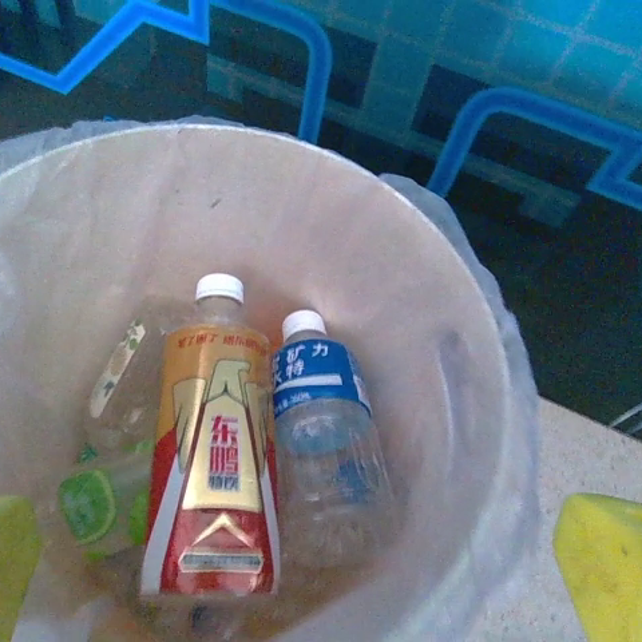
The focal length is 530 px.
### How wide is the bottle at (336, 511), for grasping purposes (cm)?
5.6 cm.

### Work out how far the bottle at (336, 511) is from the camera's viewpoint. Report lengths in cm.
25.6 cm.

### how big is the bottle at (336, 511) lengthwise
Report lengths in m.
0.127 m.

